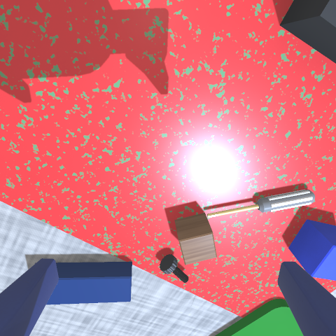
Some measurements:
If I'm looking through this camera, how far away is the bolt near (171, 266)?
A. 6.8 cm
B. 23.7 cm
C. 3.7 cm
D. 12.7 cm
B.
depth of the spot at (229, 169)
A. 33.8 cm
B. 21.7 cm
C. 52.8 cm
B.
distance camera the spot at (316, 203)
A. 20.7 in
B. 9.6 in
B.
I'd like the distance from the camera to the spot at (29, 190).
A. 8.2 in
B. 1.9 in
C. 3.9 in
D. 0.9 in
A.
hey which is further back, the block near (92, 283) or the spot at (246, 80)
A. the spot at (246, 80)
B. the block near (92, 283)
B.
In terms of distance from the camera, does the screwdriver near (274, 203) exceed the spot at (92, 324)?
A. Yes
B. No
B.
